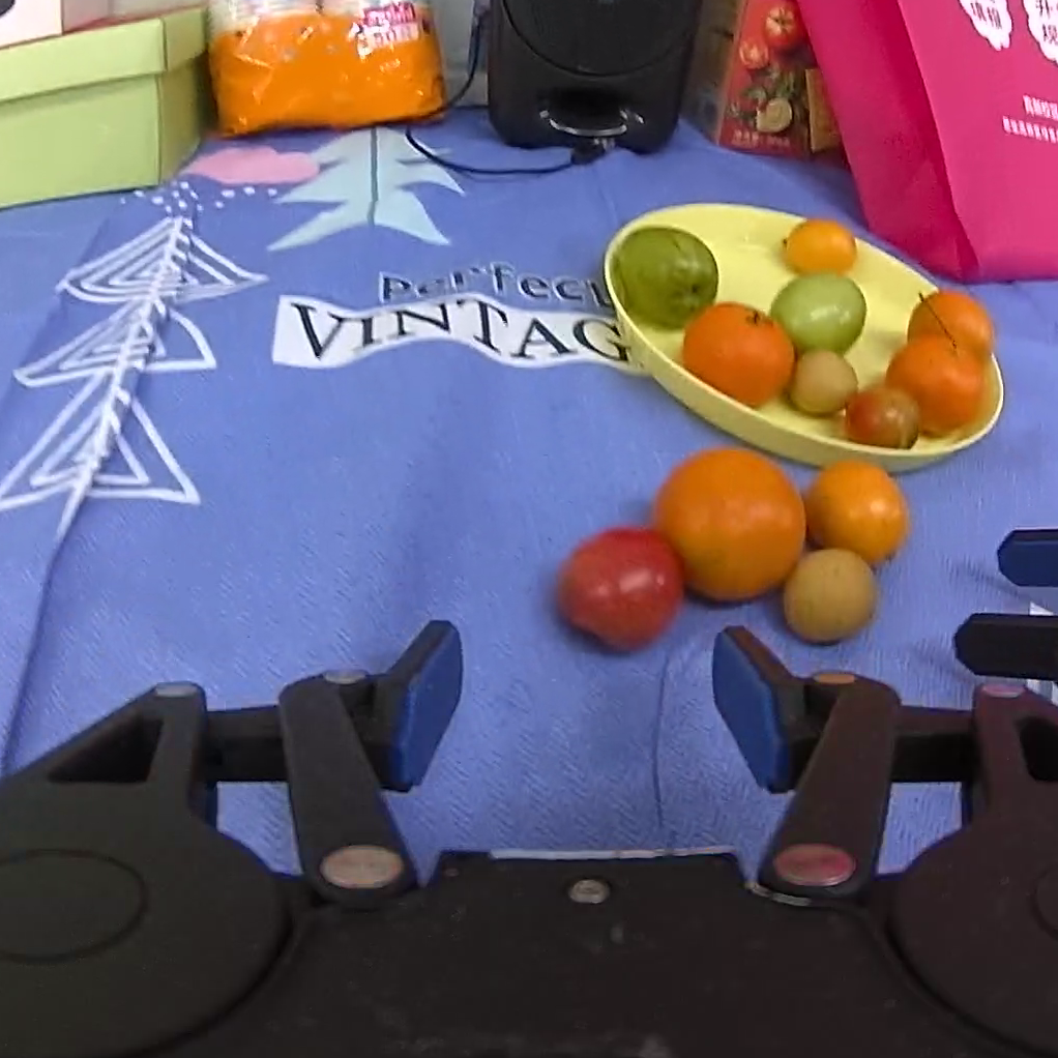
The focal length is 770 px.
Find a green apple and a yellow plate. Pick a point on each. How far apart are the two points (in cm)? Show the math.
Green apple: at (823, 311), depth ≈ 29.2 cm
Yellow plate: at (748, 236), depth ≈ 38.4 cm
Gap across the image ≈ 5.7 cm
Depth gap = 38.4 - 29.2 = 9.2 cm
Distance = √(gap across the image² + depth gap²) = √(5.7² + 9.2²) = 10.8 cm
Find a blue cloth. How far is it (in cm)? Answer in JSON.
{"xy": [294, 404], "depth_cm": 24.6}
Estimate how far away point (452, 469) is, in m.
0.23
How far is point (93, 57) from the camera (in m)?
0.30
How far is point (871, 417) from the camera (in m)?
0.26
